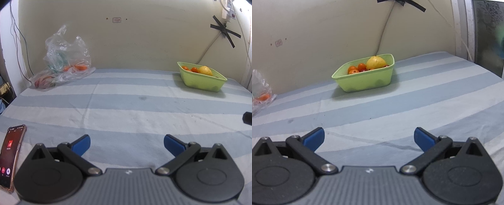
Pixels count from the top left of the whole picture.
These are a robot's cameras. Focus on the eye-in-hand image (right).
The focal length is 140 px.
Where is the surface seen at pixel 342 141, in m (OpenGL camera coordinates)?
(-0.061, -0.071, -0.233)

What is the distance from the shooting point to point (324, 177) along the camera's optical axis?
4.9 cm

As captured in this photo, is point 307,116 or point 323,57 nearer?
point 307,116

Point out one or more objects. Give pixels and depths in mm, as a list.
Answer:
- bowl [366,80]: 352 mm
- yellow fruit [376,62]: 410 mm

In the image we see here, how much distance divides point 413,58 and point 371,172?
54.4cm

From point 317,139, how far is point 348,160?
0.107 meters

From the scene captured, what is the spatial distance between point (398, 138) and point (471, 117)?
0.467 feet

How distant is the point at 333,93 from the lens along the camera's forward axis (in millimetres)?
404

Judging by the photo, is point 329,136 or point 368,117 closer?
point 329,136

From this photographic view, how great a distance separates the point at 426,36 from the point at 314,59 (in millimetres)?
481

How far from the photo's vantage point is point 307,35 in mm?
434

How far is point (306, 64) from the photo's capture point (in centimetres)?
49.7

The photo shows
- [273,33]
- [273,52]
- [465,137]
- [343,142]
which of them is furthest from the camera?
[273,52]

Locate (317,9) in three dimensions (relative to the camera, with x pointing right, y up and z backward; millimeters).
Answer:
(-221, 348, -389)

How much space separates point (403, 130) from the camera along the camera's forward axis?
0.229m

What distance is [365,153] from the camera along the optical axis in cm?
20.3

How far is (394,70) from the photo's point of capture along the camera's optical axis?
46.8cm

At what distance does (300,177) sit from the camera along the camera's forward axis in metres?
0.045
